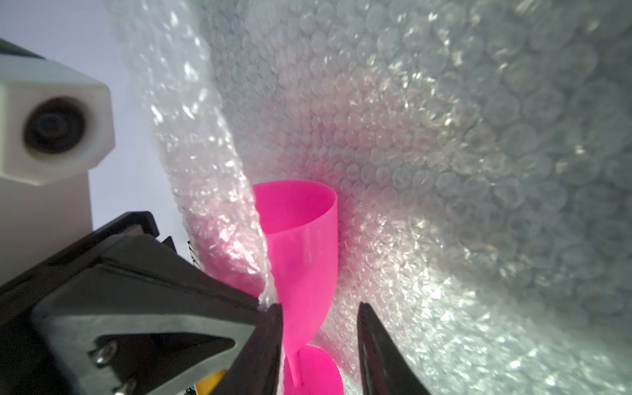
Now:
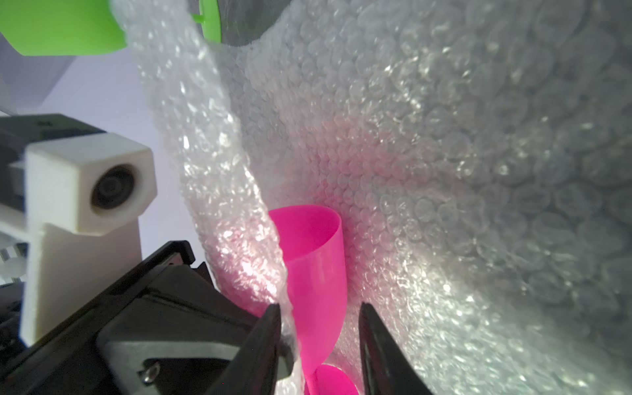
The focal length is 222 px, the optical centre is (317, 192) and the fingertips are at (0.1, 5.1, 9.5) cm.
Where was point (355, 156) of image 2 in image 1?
[368, 125]
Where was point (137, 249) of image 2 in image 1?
[87, 217]
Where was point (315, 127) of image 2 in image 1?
[324, 90]
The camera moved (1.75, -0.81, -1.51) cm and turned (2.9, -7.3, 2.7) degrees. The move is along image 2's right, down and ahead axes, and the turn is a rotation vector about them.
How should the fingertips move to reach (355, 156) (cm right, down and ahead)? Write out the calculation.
Same point in image 1: (368, 125)
Lens distortion: small
Without the rotation = (368, 125) rotated by (-2.9, 7.3, -2.7) degrees = (395, 132)
Shift in x = 395 - 355 = 40 px
Pixels from centre = 395 - 317 = 78 px
Depth = (focal length * move right - pixels from centre * move ahead) / shift = (222 * 1.75 - 78 * (-1.51)) / 40 = (388.5 - (-117.78)) / 40 = 506.28 / 40 = 12.7 cm
Right of the camera ≈ 2.2 cm
Down from the camera ≈ -1.9 cm
From the fingertips = (right, down, depth) - fingertips = (2.2, -1.9, 12.7) - (0.1, 5.1, 9.5) = (2.1, -7.0, 3.2) cm
Between the fingers? no
